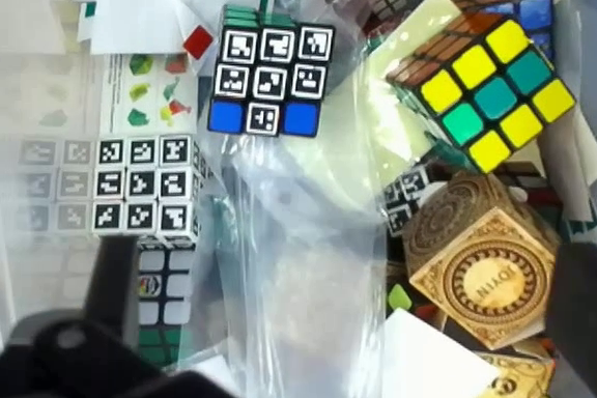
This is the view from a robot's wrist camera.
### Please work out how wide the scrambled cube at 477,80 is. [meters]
0.055 m

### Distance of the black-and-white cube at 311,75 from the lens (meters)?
0.373 m

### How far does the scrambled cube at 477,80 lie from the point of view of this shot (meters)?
0.352 m

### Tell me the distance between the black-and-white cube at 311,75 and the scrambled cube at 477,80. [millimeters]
77 mm

